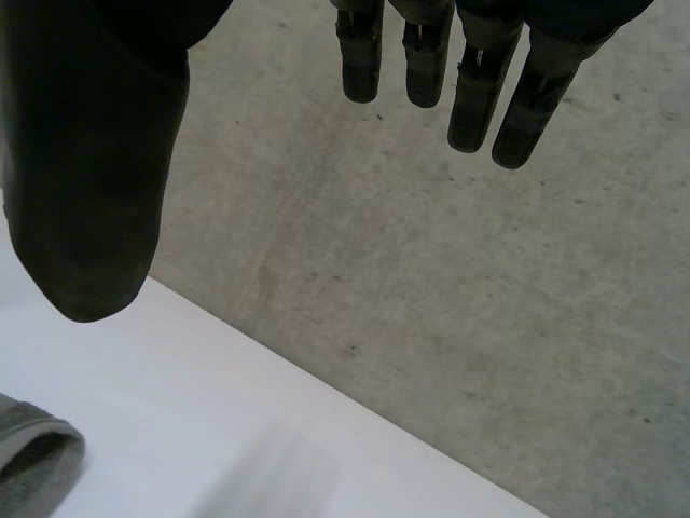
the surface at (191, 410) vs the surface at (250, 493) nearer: the surface at (250, 493)
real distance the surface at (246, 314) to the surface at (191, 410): 256 mm
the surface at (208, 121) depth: 723 mm
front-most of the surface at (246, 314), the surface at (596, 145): the surface at (596, 145)
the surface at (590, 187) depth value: 613 mm
